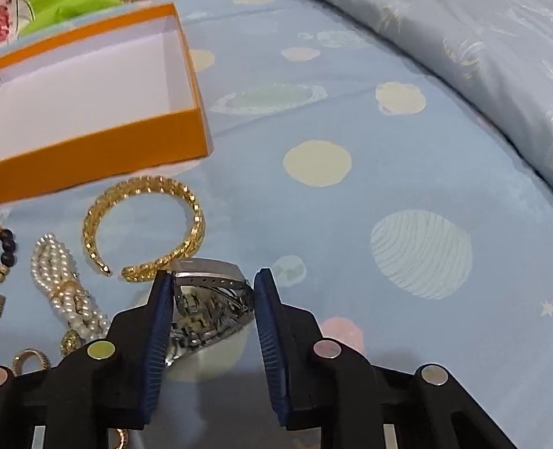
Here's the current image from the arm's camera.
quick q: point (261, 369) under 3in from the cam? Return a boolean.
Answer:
False
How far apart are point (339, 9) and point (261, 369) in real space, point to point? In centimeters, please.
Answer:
35.3cm
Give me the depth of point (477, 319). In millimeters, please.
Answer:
129mm
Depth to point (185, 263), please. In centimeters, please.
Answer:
11.8cm
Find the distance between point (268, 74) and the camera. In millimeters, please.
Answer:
240mm
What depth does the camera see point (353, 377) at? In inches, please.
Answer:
2.8in
